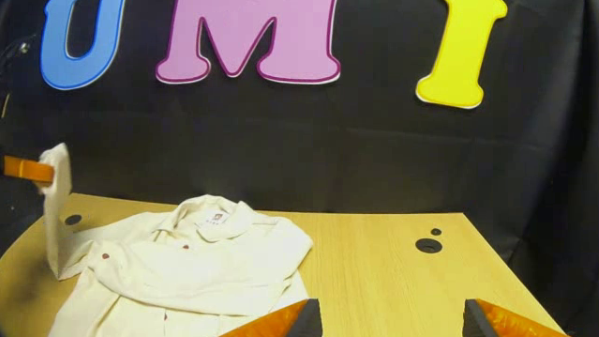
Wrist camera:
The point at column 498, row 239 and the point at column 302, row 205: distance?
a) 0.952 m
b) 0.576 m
b
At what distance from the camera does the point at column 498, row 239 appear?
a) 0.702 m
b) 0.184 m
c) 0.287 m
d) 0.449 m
a
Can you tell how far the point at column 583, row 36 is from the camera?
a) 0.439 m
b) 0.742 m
a
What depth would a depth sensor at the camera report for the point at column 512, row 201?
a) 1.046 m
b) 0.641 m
b
